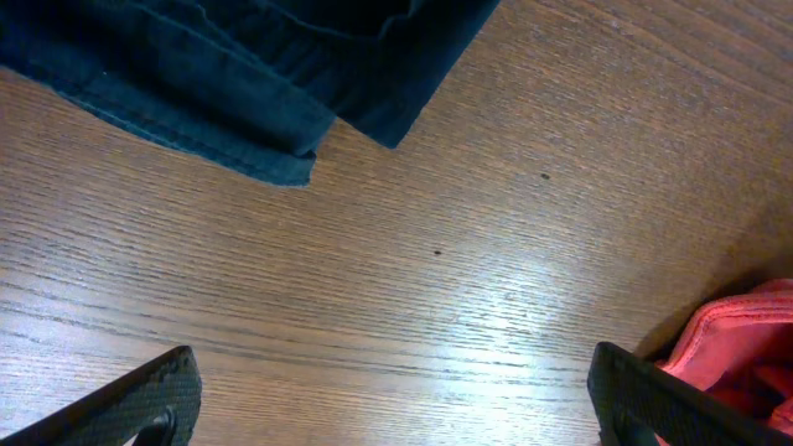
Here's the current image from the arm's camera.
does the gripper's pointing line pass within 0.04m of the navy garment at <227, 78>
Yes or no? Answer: No.
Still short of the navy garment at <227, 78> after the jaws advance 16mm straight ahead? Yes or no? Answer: Yes.
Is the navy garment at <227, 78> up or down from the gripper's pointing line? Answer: Up.
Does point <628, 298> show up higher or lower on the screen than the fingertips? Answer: Higher.
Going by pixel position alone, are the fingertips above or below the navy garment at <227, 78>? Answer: Below.
